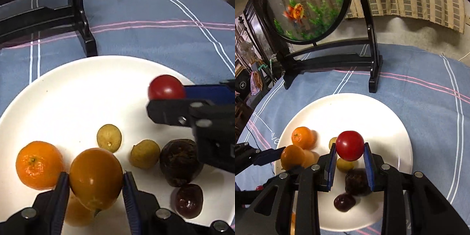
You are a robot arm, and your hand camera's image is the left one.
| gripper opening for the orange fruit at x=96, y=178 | 32 mm |
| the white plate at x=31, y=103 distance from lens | 214 mm |
